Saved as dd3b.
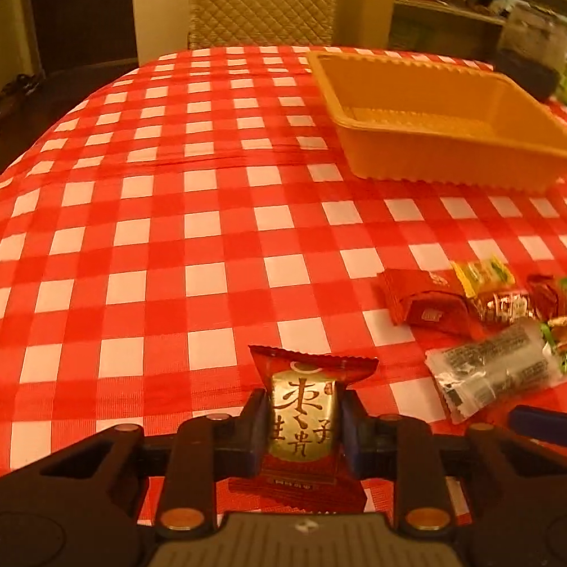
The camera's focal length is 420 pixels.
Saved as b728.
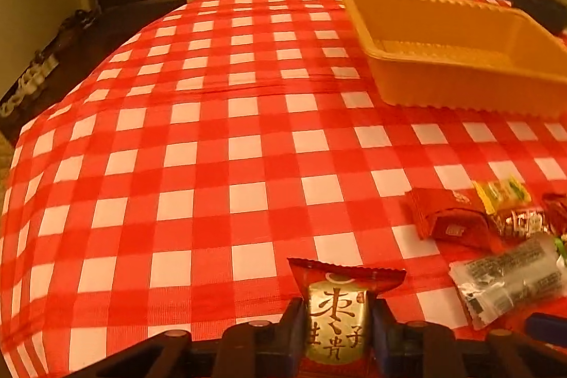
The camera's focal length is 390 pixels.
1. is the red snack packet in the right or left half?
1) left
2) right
2) right
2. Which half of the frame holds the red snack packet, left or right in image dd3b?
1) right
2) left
1) right
